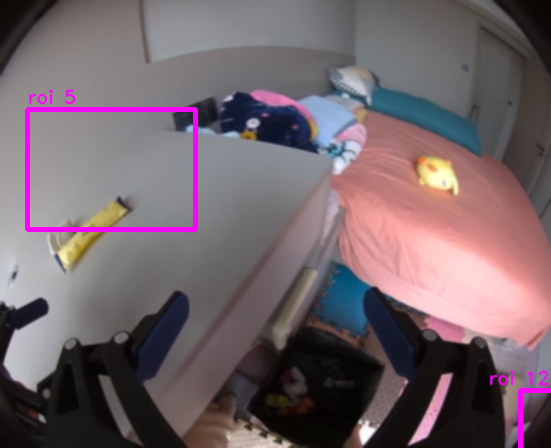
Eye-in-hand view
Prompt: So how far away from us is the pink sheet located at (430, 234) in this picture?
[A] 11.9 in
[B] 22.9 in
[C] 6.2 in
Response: B

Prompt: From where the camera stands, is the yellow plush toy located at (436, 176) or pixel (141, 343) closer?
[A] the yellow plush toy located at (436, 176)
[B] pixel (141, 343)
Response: B

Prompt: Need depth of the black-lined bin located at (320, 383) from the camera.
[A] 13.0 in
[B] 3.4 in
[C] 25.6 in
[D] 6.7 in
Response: C

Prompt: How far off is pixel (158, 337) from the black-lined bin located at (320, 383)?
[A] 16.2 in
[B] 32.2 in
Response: B

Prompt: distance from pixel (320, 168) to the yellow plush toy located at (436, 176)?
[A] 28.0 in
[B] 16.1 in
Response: A

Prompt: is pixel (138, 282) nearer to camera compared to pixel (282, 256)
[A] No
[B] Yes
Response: B

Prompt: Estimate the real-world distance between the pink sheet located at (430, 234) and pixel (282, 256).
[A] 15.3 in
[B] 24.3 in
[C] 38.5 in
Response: B

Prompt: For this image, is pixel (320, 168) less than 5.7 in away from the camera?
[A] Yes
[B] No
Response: B

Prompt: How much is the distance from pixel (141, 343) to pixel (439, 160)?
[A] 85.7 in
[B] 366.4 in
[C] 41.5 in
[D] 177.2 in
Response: C

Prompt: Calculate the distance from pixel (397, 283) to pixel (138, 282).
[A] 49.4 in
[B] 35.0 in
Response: B

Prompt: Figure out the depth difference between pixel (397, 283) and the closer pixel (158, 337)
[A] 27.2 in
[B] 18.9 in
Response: A

